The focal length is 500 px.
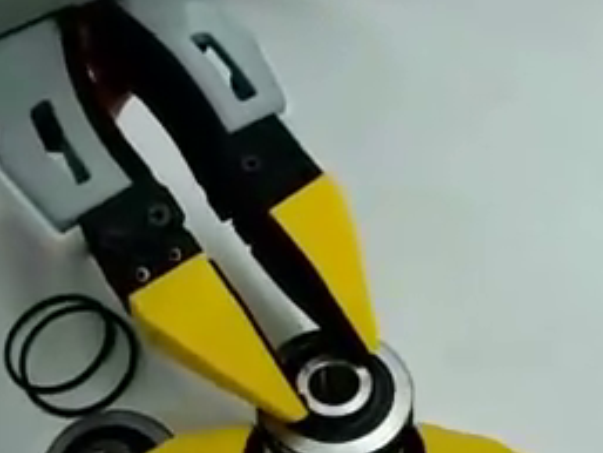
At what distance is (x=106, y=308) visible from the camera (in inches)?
6.72

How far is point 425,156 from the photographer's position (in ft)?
0.75

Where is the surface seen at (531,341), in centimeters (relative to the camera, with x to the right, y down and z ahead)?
(7.5, 3.9, 14.9)

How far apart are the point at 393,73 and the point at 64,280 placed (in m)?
0.22

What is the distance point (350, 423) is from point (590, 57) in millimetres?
334

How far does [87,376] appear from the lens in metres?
0.15

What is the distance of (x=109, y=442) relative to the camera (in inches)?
4.49

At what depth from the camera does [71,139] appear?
4.37 inches

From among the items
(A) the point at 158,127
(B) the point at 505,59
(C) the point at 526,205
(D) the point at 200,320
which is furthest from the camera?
(B) the point at 505,59

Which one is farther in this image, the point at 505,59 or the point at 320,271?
the point at 505,59

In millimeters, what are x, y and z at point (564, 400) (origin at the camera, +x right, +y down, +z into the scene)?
(79, 55, 131)

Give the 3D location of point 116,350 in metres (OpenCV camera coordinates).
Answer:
(-0.063, 0.043, 0.157)

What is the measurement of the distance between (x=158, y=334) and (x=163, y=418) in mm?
48

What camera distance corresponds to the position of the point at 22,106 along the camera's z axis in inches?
4.23

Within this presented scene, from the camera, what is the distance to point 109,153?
0.11 meters

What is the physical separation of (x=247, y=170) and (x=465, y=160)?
13.6 centimetres

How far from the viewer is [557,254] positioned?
0.18m

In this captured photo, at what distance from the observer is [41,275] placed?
185 millimetres

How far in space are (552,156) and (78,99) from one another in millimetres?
212

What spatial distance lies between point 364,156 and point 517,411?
13.8cm

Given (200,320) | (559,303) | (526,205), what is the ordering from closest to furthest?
(200,320)
(559,303)
(526,205)

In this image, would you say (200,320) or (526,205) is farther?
(526,205)
